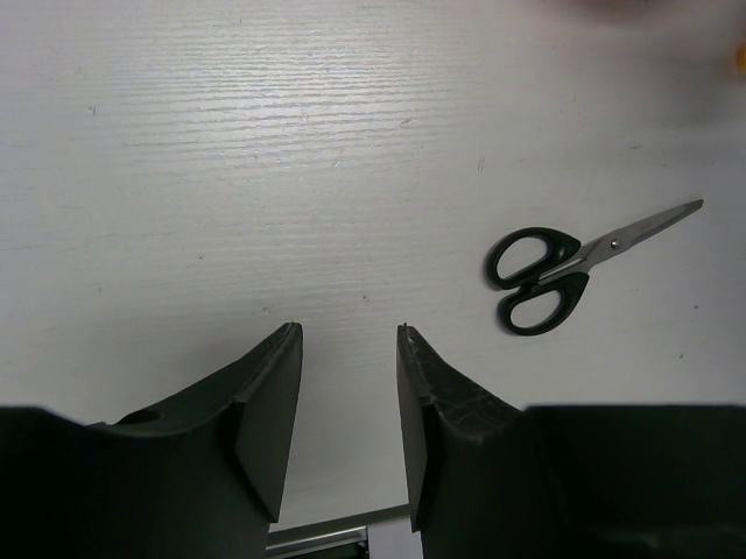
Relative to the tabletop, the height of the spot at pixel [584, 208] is 0.0 in.
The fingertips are 3.9 in off the tabletop.
